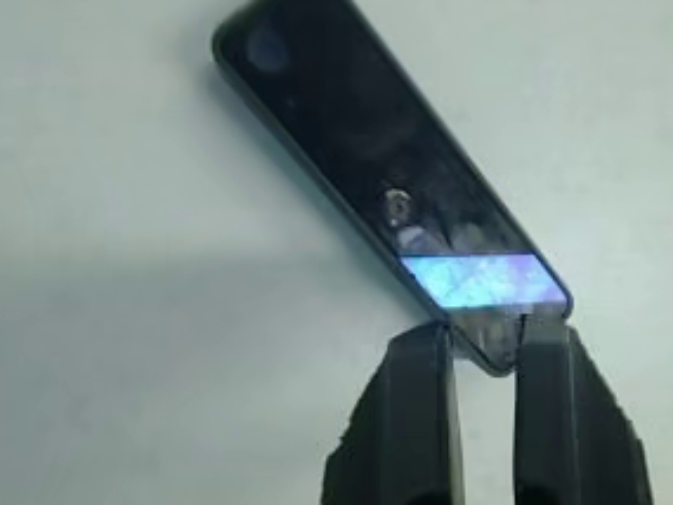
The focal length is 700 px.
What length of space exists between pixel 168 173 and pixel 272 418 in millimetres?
56

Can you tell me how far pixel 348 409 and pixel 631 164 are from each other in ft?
0.310

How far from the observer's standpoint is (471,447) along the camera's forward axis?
0.556ft

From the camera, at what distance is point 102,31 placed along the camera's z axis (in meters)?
0.153

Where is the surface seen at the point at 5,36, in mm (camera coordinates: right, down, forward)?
(-58, -38, 150)

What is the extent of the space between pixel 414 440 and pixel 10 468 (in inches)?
4.19

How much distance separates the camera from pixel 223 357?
16.1cm

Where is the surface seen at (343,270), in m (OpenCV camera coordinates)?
(0.002, 0.004, 0.164)

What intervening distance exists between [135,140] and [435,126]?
0.195 feet

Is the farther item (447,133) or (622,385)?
(622,385)

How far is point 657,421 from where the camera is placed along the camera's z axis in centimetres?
17.9

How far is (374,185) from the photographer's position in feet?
0.500

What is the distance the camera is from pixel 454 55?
0.164m

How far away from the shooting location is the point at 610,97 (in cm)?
17.1

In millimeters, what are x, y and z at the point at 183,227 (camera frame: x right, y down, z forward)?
(-31, -4, 158)

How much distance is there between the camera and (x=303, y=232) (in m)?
0.162

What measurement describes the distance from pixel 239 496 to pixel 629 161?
12.5 cm

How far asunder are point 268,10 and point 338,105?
0.067 ft

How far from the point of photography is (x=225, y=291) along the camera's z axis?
0.524 feet
